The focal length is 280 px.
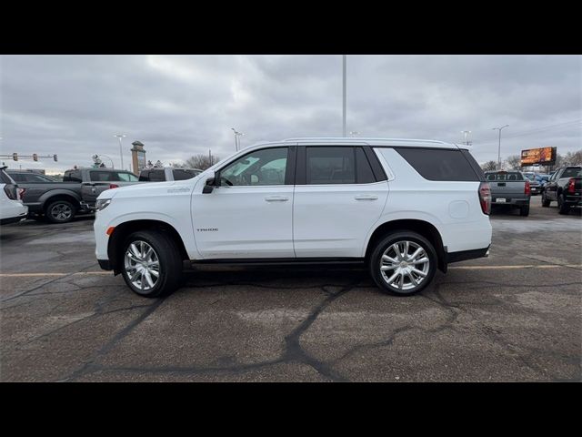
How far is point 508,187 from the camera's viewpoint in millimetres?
10312

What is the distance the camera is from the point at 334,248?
3660mm

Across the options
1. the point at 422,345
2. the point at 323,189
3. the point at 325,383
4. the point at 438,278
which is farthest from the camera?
the point at 438,278

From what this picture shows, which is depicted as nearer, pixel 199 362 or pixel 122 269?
pixel 199 362

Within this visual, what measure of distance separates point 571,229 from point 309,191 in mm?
9021

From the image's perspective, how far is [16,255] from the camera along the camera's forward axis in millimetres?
6059

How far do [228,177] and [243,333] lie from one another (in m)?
1.90

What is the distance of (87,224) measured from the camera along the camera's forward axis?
10062 millimetres

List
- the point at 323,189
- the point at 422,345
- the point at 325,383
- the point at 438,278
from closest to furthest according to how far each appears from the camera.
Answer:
the point at 325,383
the point at 422,345
the point at 323,189
the point at 438,278

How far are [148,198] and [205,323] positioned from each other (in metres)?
1.73

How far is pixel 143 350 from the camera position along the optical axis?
8.57ft

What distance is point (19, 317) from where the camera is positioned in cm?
330

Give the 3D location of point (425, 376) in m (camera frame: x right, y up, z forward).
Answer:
(1.06, -1.25, 2.25)

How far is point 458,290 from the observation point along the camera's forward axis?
3.88 metres

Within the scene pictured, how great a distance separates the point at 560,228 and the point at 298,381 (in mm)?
10093

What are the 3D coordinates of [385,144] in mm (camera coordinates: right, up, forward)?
(1256, 989, 3799)

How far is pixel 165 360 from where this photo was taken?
8.17ft

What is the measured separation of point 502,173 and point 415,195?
10852 mm

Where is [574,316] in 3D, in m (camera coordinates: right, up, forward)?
(3.15, -1.09, 3.17)

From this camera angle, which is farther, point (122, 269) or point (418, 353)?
point (122, 269)

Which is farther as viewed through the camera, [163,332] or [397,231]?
[397,231]

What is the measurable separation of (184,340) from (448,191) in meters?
3.52

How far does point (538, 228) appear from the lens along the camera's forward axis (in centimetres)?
829
